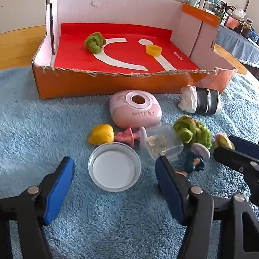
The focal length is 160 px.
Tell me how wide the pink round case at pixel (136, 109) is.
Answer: about 5.1cm
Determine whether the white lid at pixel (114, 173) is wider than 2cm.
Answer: yes
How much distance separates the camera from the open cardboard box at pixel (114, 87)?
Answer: about 16.1cm
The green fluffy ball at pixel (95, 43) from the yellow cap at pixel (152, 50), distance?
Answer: about 10.6cm
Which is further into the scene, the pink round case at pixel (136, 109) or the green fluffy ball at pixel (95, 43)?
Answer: the green fluffy ball
